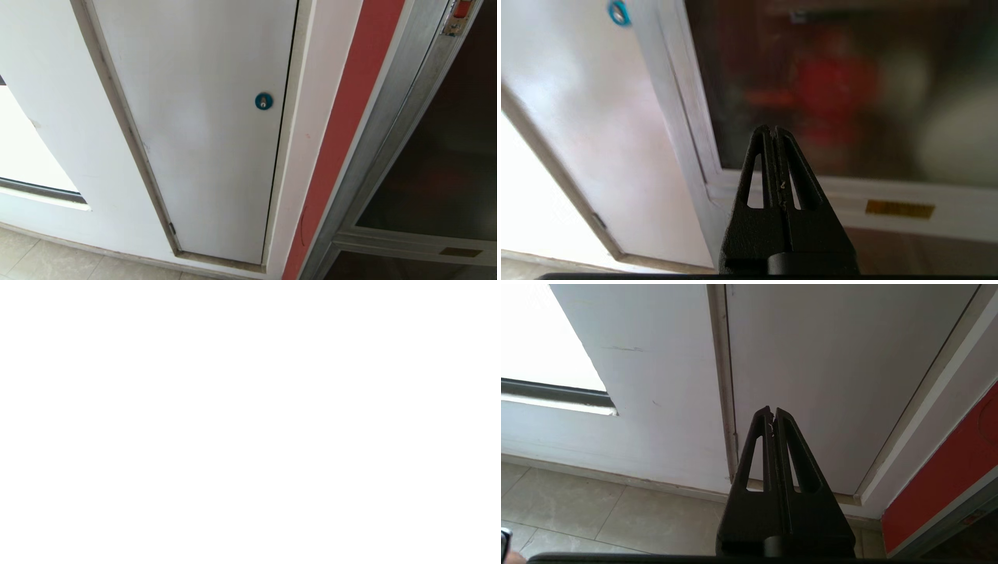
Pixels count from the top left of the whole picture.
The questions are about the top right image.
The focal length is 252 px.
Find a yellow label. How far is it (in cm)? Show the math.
Position in the image: (899, 209)
Opposite edges: (866, 206), (932, 212)
Apparent size = √((932 − 866)² + (212 − 206)²) = 66 px
Real size ≈ 9.1 cm
Distance = focal length × real size ÷ apparent size = 252 × 9.1 ÷ 66 = 34.7 cm
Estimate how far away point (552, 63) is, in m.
0.619
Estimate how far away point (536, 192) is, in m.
0.940
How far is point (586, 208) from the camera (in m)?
0.991
